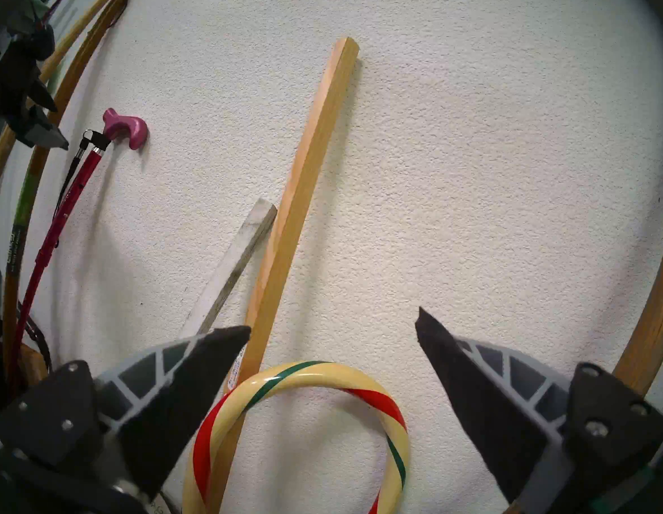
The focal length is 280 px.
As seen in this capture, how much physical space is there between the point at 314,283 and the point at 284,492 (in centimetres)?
26.1

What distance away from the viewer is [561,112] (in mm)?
214

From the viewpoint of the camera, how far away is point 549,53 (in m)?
0.213

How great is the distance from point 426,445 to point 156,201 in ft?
1.404

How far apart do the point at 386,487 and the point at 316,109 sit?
14.60 inches

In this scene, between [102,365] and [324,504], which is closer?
[324,504]

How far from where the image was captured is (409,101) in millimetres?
255

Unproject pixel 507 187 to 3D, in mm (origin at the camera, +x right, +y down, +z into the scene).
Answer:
(158, -63, 231)

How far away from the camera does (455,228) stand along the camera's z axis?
244mm

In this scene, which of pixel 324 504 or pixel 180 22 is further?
pixel 180 22

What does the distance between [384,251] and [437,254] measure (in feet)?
0.162

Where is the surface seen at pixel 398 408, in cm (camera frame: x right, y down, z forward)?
(6.2, 14.1, 24.3)

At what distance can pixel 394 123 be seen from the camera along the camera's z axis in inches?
10.19

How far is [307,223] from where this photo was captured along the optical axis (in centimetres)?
28.4

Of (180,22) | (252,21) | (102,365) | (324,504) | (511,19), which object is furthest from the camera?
(102,365)

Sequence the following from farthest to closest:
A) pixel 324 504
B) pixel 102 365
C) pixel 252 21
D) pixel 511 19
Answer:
pixel 102 365 → pixel 252 21 → pixel 324 504 → pixel 511 19

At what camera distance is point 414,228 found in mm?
255

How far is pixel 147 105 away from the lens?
1.156 ft

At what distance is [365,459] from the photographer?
0.266 m

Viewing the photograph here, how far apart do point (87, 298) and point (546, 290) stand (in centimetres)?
61.7

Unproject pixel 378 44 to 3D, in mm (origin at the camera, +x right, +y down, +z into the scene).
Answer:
(49, -222, 262)

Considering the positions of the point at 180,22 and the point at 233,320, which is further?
the point at 180,22

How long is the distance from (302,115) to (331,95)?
4.8 centimetres
